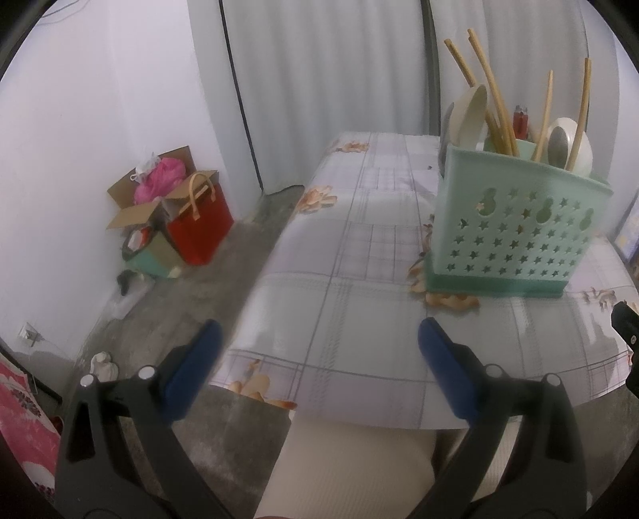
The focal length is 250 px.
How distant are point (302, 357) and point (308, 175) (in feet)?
4.198

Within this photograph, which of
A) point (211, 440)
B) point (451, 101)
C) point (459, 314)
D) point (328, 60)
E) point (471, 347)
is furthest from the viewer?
point (328, 60)

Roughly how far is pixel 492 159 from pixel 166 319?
3.517 ft

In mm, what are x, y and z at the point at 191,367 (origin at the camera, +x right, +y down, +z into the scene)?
(-48, 42, 75)

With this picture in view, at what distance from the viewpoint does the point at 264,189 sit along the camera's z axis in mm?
1441

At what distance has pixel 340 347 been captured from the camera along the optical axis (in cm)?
19.2

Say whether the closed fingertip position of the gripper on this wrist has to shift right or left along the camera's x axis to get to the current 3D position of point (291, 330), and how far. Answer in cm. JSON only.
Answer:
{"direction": "left", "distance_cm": 2.6}

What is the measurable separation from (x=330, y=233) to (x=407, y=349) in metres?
0.174

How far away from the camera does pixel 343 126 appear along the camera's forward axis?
3.645ft

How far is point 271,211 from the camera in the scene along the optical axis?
129.6 centimetres

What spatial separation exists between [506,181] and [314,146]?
1.221 m

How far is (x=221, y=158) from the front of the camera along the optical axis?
3.407ft

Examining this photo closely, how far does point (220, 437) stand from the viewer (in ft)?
1.637

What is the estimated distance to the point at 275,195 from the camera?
1.429 m

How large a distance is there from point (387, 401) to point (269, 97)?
132.6cm

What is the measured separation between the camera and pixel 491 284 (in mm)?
197

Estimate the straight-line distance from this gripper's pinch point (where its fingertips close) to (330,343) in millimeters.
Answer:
77

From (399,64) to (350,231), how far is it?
1.035 metres

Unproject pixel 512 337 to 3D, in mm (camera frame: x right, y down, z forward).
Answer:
(176, 77, 165)

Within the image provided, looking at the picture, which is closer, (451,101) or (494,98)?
(494,98)

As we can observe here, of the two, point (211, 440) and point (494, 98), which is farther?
point (211, 440)

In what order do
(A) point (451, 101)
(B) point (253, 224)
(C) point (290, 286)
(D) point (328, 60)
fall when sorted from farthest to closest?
(B) point (253, 224)
(D) point (328, 60)
(A) point (451, 101)
(C) point (290, 286)

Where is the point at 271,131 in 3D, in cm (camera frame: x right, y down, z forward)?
(-26.6, -66.3, 119.5)

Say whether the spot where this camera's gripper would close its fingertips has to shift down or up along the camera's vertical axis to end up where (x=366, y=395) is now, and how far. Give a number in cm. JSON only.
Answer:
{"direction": "down", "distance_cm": 7.0}

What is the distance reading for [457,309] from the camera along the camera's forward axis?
20.2cm

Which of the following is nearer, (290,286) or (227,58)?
(290,286)

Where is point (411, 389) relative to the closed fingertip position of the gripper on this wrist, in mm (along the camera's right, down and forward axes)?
(69, 67, 26)
